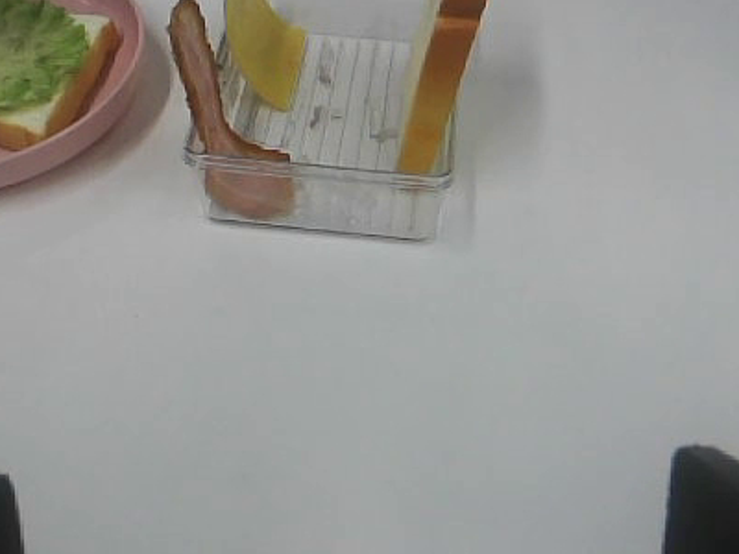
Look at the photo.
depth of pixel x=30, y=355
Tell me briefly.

42.3 cm, roughly.

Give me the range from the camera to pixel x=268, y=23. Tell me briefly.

I'd say 55.6 cm.

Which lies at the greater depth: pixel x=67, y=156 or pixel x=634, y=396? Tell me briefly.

It would be pixel x=67, y=156.

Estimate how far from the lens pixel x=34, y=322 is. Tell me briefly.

It's roughly 43.6 cm from the lens.

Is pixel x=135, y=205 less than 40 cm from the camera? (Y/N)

N.

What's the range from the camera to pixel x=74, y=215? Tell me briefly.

Depth: 48.1 cm.

